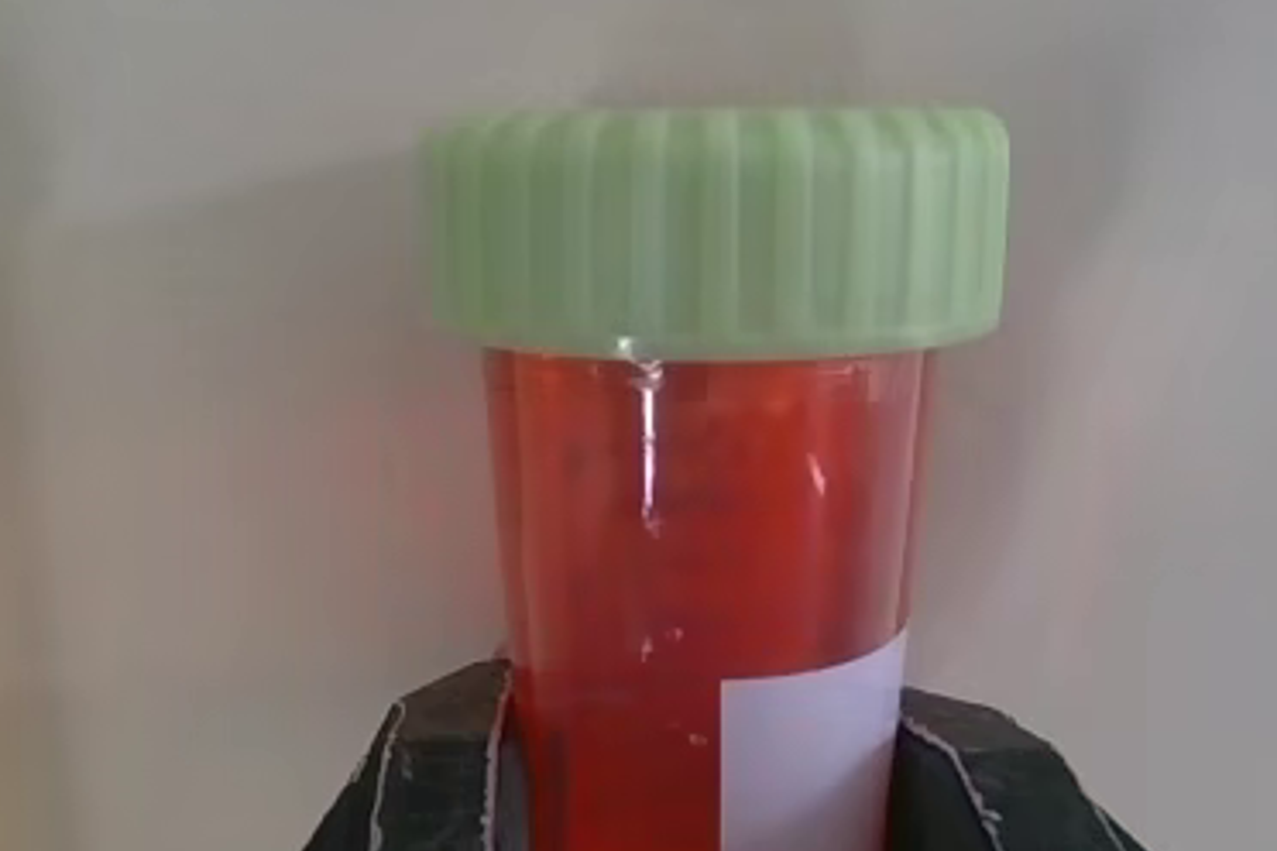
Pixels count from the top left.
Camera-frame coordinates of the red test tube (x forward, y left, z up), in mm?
(74, -7, 14)
